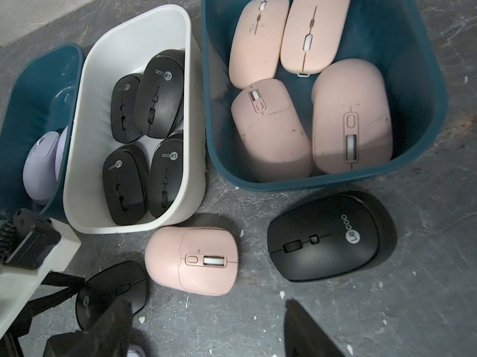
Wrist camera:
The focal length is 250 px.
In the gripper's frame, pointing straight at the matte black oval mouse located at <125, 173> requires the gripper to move down.
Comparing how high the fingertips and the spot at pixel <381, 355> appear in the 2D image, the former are higher.
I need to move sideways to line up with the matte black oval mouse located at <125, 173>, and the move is 10.2 cm to the left.
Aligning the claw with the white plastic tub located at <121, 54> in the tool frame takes 12.6 cm to the left and 6.9 cm up.
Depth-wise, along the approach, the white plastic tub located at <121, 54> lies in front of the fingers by 31.0 cm.
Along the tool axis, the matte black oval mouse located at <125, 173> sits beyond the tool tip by 19.9 cm.
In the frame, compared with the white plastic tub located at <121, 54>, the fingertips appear lower.
